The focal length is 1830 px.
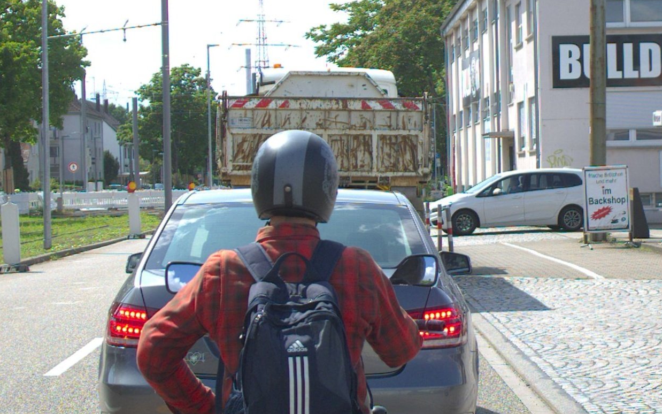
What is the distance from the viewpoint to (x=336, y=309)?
4740mm

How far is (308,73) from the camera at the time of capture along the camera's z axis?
27.0m

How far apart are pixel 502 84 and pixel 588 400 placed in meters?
55.3

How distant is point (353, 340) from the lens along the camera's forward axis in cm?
474

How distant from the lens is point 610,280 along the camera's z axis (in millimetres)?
24173

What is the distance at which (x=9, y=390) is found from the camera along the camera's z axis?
13.3 m

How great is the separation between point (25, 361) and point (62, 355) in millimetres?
392

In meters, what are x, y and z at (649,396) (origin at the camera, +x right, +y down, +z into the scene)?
(2.18, 1.29, 12.50)

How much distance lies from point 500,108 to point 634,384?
53.2m

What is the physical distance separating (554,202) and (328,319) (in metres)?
42.0

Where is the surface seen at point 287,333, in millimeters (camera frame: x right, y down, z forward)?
(-111, 319, 4653)

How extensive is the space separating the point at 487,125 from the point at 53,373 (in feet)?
193

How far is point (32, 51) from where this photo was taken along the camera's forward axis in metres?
76.9

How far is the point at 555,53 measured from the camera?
162 ft

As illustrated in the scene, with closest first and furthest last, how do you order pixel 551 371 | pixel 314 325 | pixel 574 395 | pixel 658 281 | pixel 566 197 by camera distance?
pixel 314 325
pixel 574 395
pixel 551 371
pixel 658 281
pixel 566 197

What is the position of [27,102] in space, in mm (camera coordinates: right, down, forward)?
(-12548, -4277, 75873)

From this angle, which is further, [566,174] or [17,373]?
[566,174]

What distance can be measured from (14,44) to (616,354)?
62907mm

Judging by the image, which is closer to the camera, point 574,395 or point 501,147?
point 574,395

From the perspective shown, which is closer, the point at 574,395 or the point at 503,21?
the point at 574,395

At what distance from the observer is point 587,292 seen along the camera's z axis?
895 inches

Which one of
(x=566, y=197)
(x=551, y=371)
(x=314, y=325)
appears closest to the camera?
(x=314, y=325)

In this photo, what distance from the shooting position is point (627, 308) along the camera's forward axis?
784 inches
